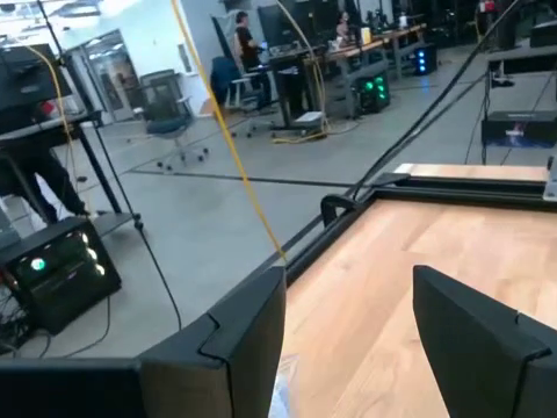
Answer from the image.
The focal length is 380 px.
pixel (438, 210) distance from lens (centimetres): 61.9
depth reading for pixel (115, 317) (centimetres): 216.1
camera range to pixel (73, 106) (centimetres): 283.3
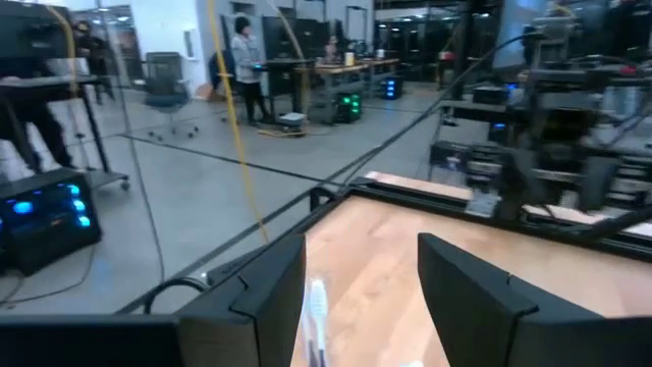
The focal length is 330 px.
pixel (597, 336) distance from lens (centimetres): 4.2
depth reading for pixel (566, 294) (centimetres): 51.5
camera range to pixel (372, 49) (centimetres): 570.1
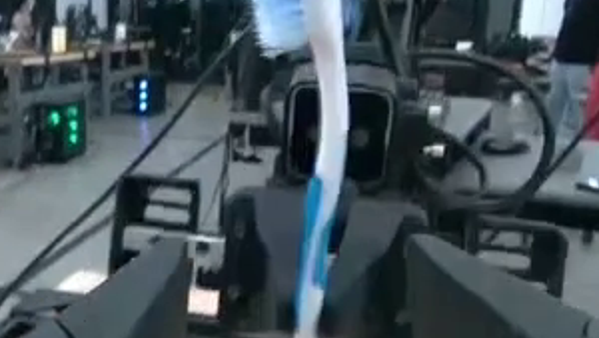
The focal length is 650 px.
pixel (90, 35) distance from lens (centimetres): 565.4
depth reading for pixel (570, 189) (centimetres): 113.8
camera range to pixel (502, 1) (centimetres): 543.1
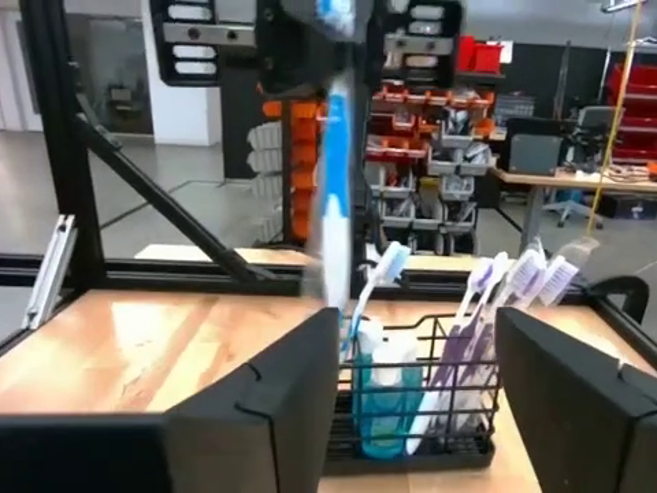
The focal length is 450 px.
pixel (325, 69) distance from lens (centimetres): 21.1
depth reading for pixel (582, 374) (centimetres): 6.5
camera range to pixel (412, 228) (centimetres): 235.7
